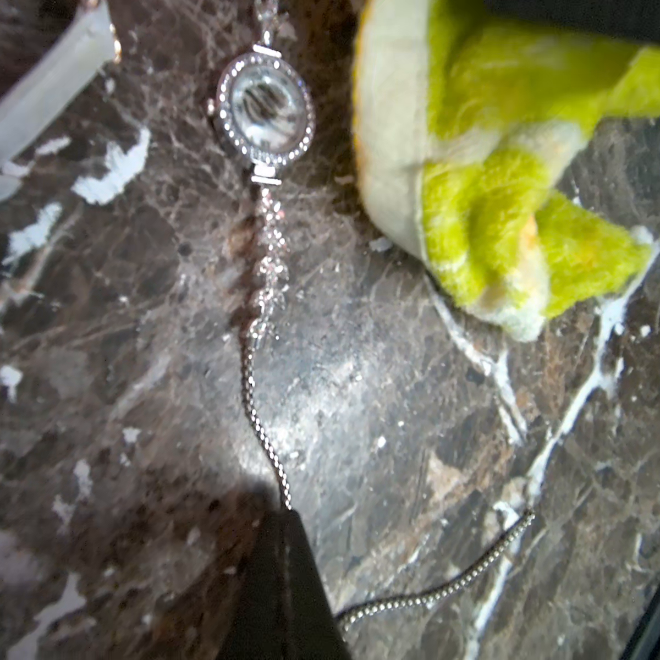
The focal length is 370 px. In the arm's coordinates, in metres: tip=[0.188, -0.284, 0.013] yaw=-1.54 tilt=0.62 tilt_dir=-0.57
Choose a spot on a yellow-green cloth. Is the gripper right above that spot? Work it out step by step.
Yellow-green cloth: at (500, 190)
Spot straight below the gripper: (275, 522)
Offset right in the image: about 0.048 m
Offset up in the image: about 0.081 m
Image right, in the arm's axes = (cos(yaw), sin(yaw)) = (cos(-1.54), sin(-1.54)) = (0.031, -1.000)
Image up, in the arm's axes = (-sin(yaw), cos(yaw)) = (1.000, 0.031)
Move = offset right * image right + offset up * image up = 0.048 * (0.031, -1.000) + 0.081 * (1.000, 0.031) = (0.082, -0.045) m
Goal = tip + move = (0.188, -0.284) + (0.082, -0.045) = (0.270, -0.329) m
Distance to move = sqrt(0.082^2 + (-0.045)^2) = 0.094 m
Lined up (within 0.02 m)? 0.094 >= 0.02, so no
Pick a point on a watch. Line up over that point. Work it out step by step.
Watch: at (264, 240)
Spot straight below the gripper: (275, 522)
Offset right in the image: about -0.004 m
Offset up in the image: about 0.071 m
Image right, in the arm's axes = (cos(yaw), sin(yaw)) = (cos(-1.54), sin(-1.54)) = (0.031, -1.000)
Image up, in the arm's axes = (-sin(yaw), cos(yaw)) = (1.000, 0.031)
Move = offset right * image right + offset up * image up = -0.004 * (0.031, -1.000) + 0.071 * (1.000, 0.031) = (0.071, 0.006) m
Goal = tip + move = (0.188, -0.284) + (0.071, 0.006) = (0.259, -0.278) m
Distance to move = sqrt(0.071^2 + 0.006^2) = 0.071 m
Lined up before the move (within 0.02 m)? 0.071 >= 0.02, so no
